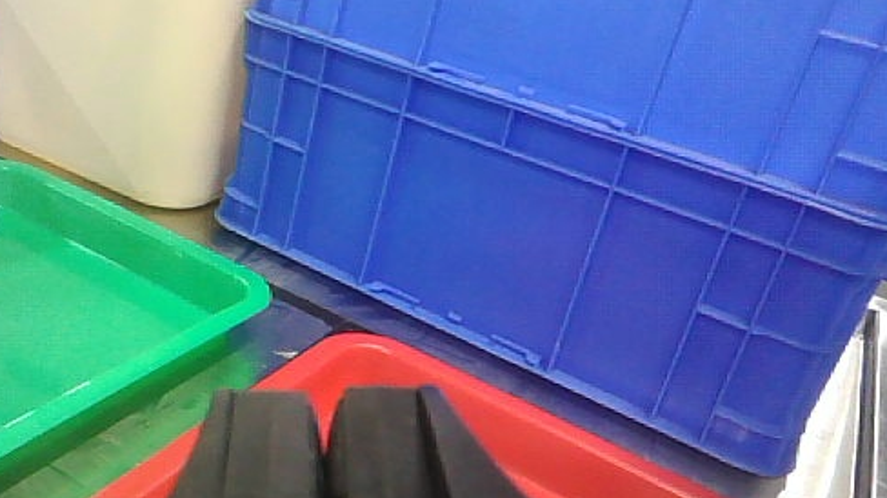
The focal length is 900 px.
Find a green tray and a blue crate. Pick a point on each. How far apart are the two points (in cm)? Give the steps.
Green tray: pixel (59, 298), depth ≈ 54.1 cm
Blue crate: pixel (693, 297), depth ≈ 50.7 cm
Offset in the image plane ≈ 36.6 cm
Depth offset = 54.1 − 50.7 = 3.4 cm
Total distance = √(offset in the image plane² + depth offset²) = √(36.6² + 3.4²) = 36.8 cm
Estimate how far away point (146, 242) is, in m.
0.577
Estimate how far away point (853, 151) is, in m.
0.450
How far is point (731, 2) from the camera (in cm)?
46.3
